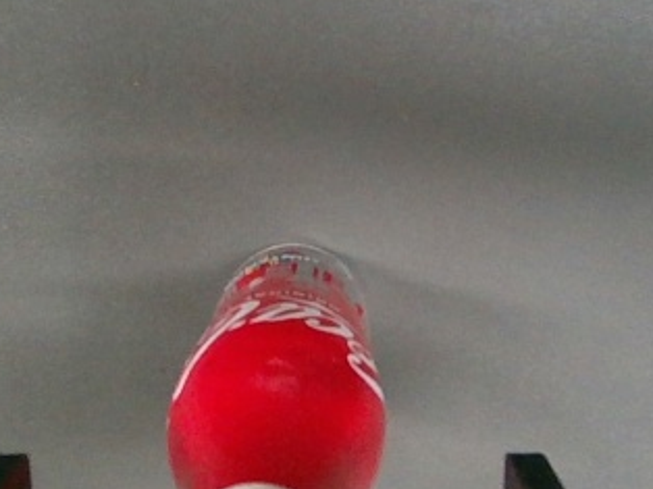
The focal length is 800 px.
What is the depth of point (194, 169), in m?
0.294
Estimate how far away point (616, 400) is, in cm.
30.2
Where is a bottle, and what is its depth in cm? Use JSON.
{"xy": [273, 431], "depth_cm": 15.5}
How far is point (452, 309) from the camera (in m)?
0.299
